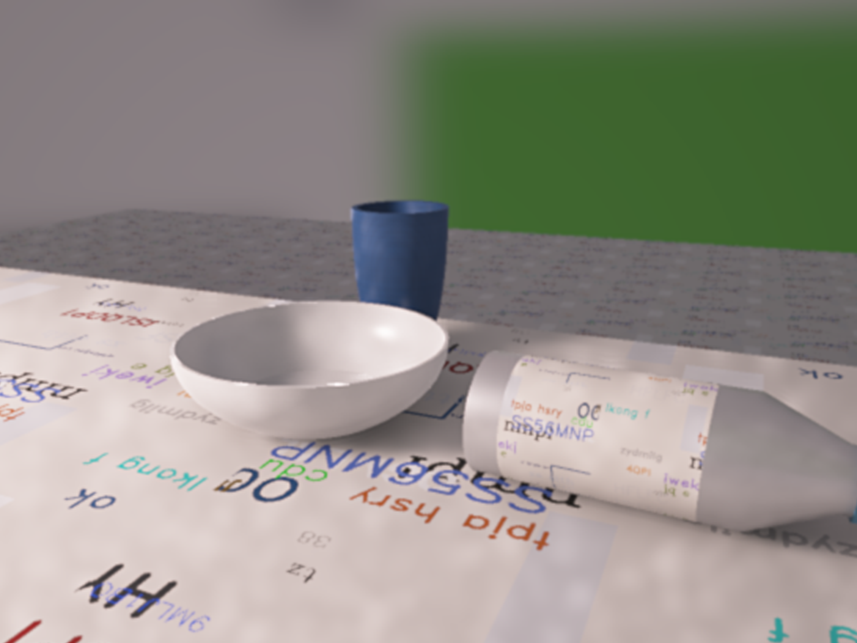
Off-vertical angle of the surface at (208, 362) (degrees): 36
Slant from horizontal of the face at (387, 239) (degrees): 89
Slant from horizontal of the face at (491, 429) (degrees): 81
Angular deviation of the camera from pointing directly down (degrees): 73
